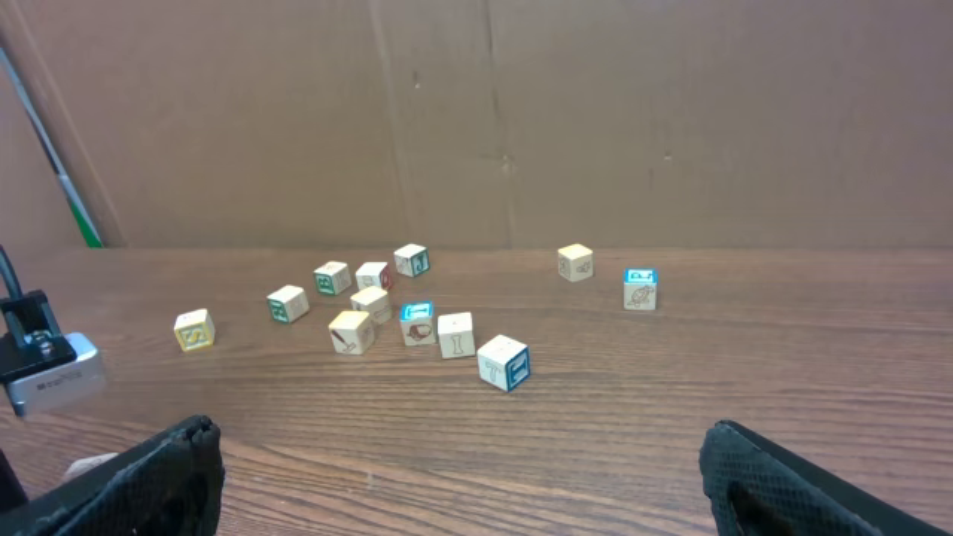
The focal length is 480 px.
Hit the green-faced cube at (289, 305) sideways toward the nearest side edge of the frame. Which way is that, right or left?
left
To grab the printed cube at (504, 352) from the side while staying clear of the green-faced cube at (289, 305), approach from its left or right side, camera's view?
right
